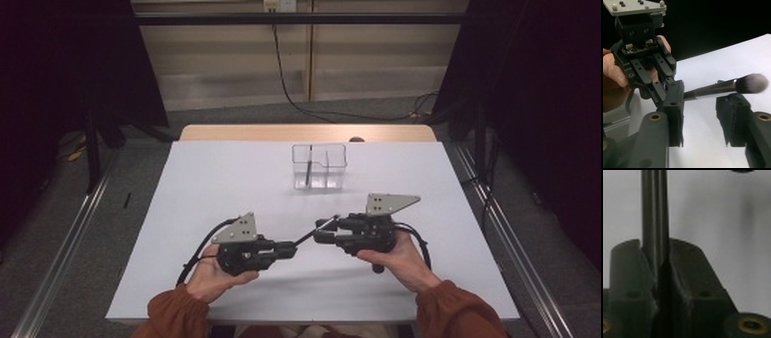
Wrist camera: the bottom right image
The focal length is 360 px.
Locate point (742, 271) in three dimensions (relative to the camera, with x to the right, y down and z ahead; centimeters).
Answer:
(3.9, 1.3, 27.4)

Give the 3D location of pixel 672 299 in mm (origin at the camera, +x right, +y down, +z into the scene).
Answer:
(-4, 11, 91)

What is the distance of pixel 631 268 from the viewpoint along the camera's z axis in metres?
0.091

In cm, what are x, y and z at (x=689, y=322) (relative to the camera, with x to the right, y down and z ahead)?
(0.0, 1.5, 7.8)

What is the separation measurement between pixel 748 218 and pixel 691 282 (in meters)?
0.255

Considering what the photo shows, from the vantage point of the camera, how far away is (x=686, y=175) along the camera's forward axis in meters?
0.370

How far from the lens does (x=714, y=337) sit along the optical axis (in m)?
0.077

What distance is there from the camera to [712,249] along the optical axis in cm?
28.5

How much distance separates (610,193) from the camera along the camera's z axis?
31.5 cm

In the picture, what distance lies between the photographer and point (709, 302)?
79 millimetres

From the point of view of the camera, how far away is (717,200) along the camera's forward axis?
345mm

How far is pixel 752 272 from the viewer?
0.274 meters

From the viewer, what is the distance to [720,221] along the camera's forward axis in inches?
12.52
